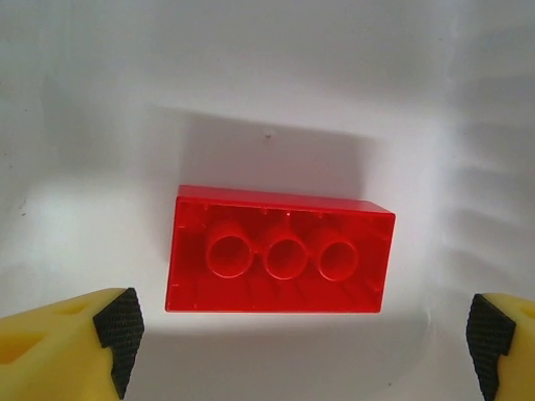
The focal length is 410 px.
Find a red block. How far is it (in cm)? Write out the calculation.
Location: (251, 251)
Edge pixels: (171, 247), (385, 266)
Apparent span = sqrt((385 - 171)^2 + (266 - 247)^2) = 215 px
Real span: about 6.3 cm
Depth = focal length * real span / apparent span = 410 * 6.3 / 215 = 12.0 cm
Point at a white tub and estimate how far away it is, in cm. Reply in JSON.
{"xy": [434, 65], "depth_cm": 14.2}
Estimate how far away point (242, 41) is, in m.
0.125
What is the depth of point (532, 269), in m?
0.110
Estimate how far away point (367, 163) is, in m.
0.141
